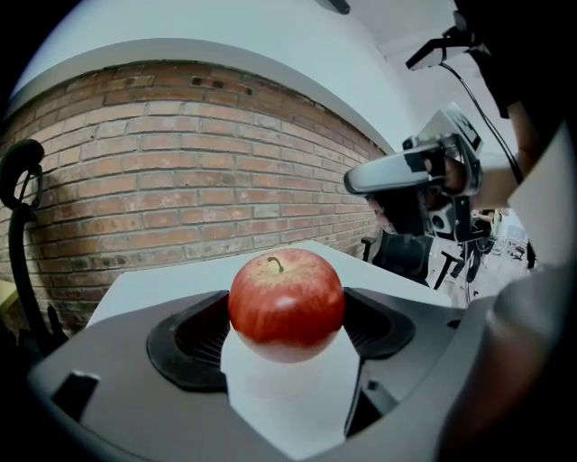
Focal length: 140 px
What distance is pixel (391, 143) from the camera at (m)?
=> Maybe 0.805 metres.
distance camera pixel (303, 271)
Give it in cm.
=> That's 7.0 centimetres.
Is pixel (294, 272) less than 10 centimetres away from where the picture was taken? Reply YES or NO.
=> YES.
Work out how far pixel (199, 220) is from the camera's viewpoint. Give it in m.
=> Roughly 0.382 metres from the viewpoint.
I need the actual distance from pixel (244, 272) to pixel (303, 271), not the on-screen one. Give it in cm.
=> I'd say 3.3 centimetres.
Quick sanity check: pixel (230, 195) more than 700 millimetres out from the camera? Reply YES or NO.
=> NO.
